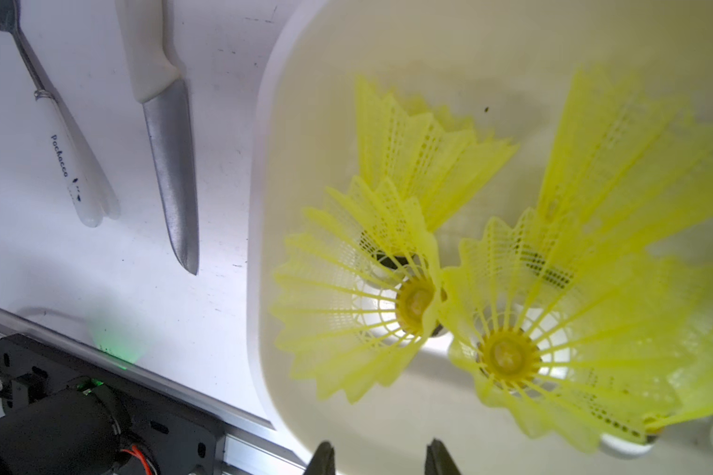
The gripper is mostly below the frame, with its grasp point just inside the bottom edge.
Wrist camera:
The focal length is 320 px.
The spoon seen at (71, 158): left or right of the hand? left
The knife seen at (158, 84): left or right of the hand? left
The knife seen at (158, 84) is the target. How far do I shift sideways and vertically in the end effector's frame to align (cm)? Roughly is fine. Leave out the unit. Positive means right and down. [-12, -10]
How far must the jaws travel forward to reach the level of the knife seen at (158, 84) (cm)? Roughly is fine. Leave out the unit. 13
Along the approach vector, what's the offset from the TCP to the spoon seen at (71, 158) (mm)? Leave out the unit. 137
